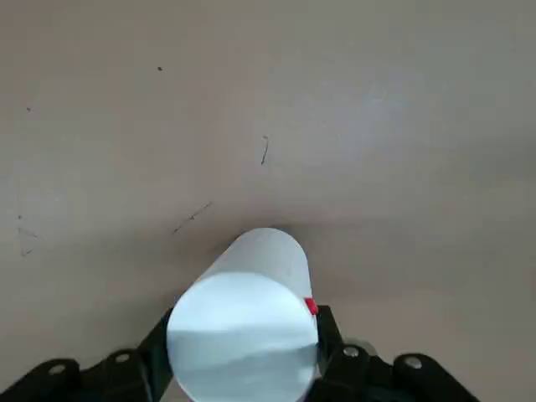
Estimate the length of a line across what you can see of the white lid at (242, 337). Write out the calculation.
Real size ≈ 5.5 cm
Edges: (167, 337), (316, 337)
Apparent size = 316 − 167 = 149 px
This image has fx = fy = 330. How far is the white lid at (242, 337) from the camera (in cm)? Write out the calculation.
Depth = focal length × real size ÷ apparent size = 330 × 5.5 ÷ 149 = 12.2 cm
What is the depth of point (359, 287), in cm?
23.9
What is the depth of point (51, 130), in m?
0.237
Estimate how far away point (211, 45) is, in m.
0.230
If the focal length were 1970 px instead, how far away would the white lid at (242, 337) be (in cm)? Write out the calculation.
Depth = focal length × real size ÷ apparent size = 1970 × 5.5 ÷ 149 = 72.7 cm
